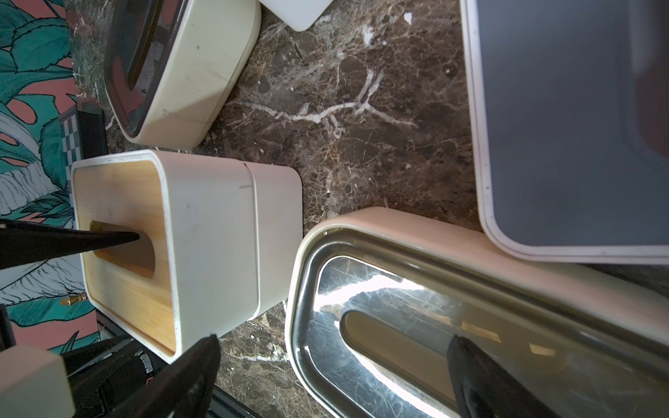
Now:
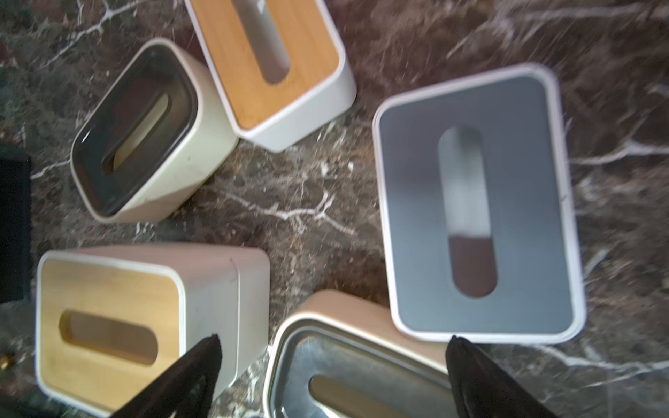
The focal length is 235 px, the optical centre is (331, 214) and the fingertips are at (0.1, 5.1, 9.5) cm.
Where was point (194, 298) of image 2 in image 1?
[183, 190]
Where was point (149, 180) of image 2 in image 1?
[161, 83]
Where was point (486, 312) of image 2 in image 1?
out of view
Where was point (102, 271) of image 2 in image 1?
[107, 171]
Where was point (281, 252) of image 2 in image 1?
[314, 167]
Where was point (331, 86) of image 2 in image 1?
out of view
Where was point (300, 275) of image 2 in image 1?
[338, 195]
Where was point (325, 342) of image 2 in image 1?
[364, 262]
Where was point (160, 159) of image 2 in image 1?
[166, 49]
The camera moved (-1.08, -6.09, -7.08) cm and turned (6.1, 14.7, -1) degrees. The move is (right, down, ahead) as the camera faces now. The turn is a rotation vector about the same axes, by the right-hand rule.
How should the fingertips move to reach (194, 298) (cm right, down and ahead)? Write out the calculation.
Same point in image 1: (183, 190)
Lens distortion: small
Without the rotation = (183, 190) rotated by (-6.1, -14.7, 1) degrees = (82, 209)
Disparity in x = 82 − 194 = -112 px
Pixels from centre = 82 − 331 = -249 px
Depth = (focal length × move right − pixels from centre × move ahead) ÷ disparity = (235 × (-1.08) − (-249) × (-7.08)) ÷ (-112) = (-253.8 − 1762.92) ÷ (-112) = -2016.72 ÷ (-112) = 18.0 cm
Right of the camera ≈ -10.6 cm
Down from the camera ≈ 5.9 cm
From the fingertips = (right, down, depth) − fingertips = (-10.6, 5.9, 18.0) − (0.1, 5.1, 9.5) = (-10.7, 0.8, 8.5) cm
Between the fingers? no
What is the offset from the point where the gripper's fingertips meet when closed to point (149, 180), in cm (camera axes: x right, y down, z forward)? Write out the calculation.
Same point in image 1: (161, 83)
Lens distortion: small
Without the rotation = (161, 83) rotated by (-6.1, -14.7, 1) degrees = (64, 81)
Disparity in y = 81 − 180 = -99 px
Pixels from centre = 81 − 214 = -133 px
Depth = (focal length × move down − pixels from centre × move ahead) ÷ disparity = (235 × (-6.09) − (-133) × (-7.08)) ÷ (-99) = (-1431.15 − 941.64) ÷ (-99) = -2372.79 ÷ (-99) = 24.0 cm
Right of the camera ≈ -18.6 cm
Down from the camera ≈ -3.2 cm
From the fingertips = (right, down, depth) − fingertips = (-18.6, -3.2, 24.0) − (0.1, 5.1, 9.5) = (-18.7, -8.3, 14.5) cm
Between the fingers? no
